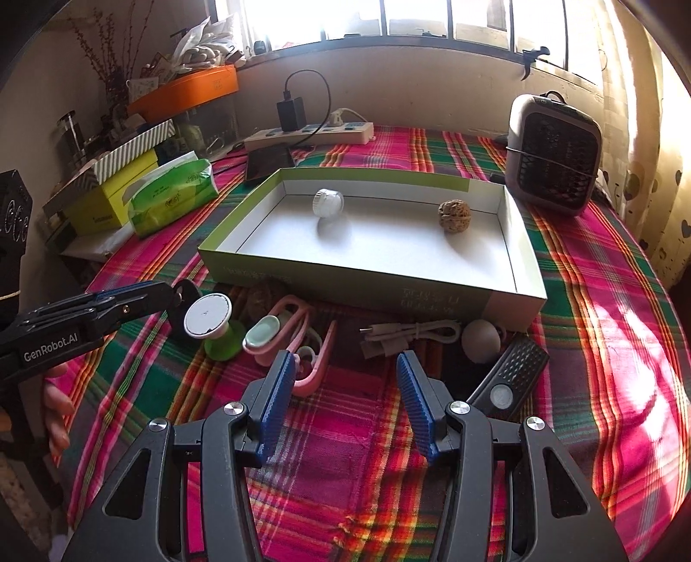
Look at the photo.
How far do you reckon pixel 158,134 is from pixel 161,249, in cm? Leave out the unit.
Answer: 29.3
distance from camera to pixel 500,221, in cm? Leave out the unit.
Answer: 22.0
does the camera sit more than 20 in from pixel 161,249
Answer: no
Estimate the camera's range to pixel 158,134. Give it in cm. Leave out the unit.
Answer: 34.7
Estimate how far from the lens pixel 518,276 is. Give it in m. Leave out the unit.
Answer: 0.167
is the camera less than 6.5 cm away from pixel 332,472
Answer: no
